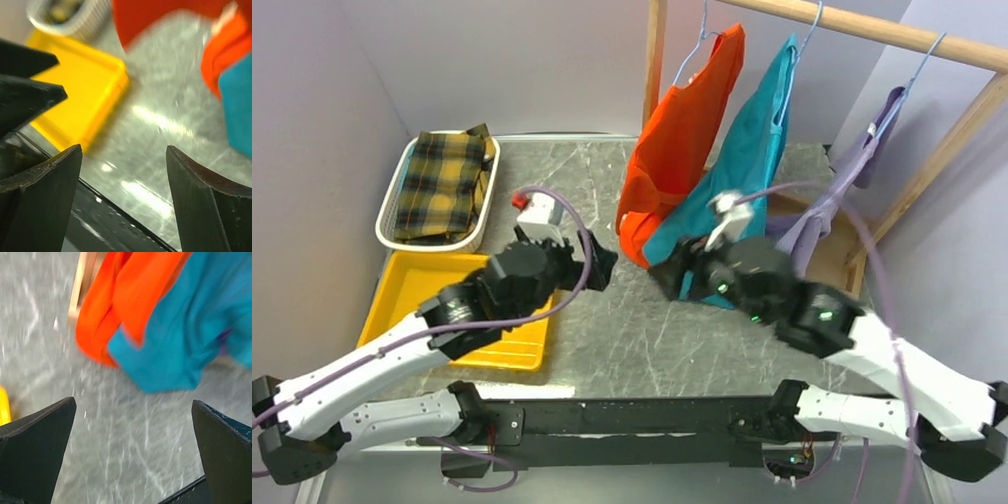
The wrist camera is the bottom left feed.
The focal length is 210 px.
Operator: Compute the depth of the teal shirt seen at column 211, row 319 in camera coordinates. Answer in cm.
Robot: ~36.8 cm
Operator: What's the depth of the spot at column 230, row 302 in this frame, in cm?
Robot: ~31.6 cm
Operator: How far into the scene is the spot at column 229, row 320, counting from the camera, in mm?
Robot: ~341 mm
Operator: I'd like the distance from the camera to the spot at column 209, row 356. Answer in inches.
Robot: ~18.1 in
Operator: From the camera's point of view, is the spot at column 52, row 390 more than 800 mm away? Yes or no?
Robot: no
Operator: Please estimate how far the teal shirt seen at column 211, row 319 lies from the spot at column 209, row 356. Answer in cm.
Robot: ~11.3 cm
